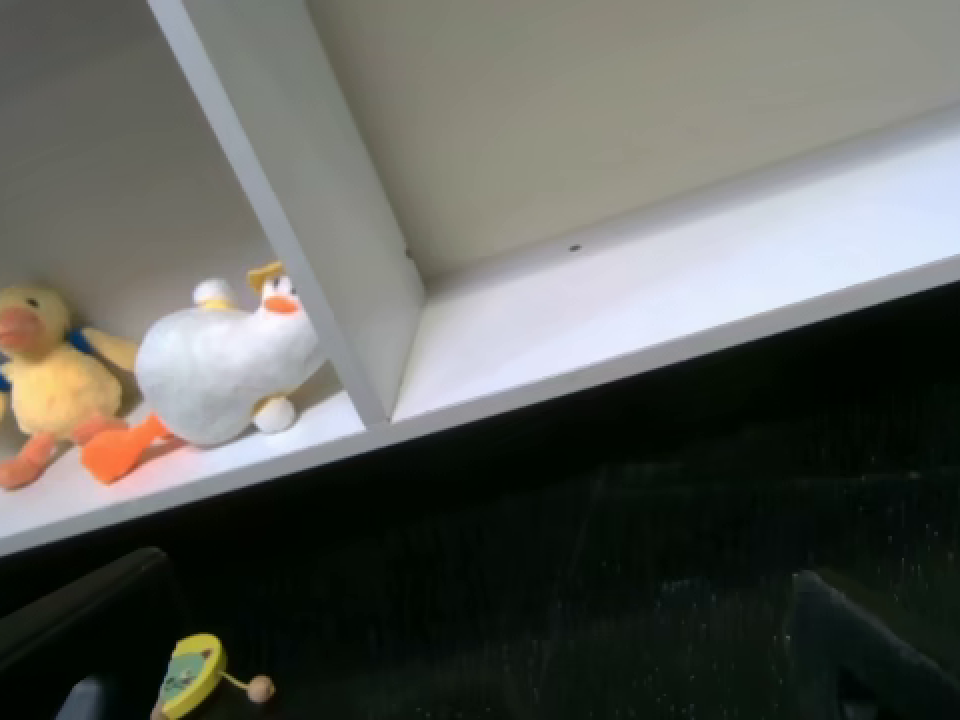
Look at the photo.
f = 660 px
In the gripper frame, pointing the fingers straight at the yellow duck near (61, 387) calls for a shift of 29 cm to the left and 14 cm down.
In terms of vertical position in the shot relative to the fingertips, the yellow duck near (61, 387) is further up.
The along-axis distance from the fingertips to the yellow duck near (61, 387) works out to 29 cm.
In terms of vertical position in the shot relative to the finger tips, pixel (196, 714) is further down.
